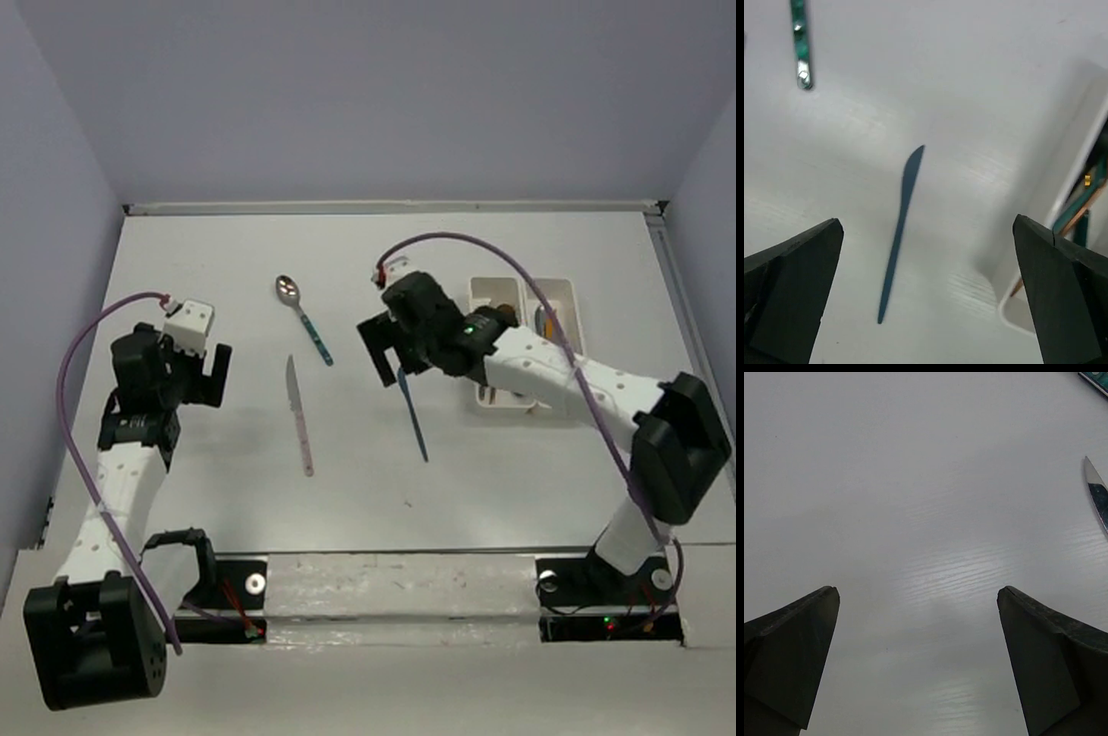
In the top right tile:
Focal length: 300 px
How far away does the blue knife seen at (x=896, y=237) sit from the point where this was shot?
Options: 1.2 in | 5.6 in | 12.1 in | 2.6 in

12.1 in

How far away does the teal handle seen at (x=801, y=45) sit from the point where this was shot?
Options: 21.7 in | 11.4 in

11.4 in

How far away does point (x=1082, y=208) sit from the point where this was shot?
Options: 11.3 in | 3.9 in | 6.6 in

11.3 in

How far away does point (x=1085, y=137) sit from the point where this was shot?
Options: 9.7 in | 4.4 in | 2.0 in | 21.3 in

9.7 in

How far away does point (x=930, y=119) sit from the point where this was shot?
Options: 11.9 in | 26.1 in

11.9 in

